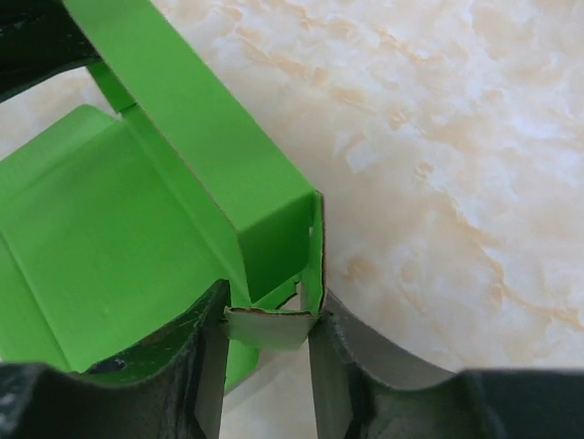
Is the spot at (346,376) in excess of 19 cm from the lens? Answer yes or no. no
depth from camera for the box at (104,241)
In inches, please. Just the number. 7.7
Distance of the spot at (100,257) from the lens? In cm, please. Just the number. 19.2
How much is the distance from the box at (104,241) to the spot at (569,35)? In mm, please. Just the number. 253
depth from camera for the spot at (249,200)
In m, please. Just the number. 0.103
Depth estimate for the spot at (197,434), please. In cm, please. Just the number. 8.4
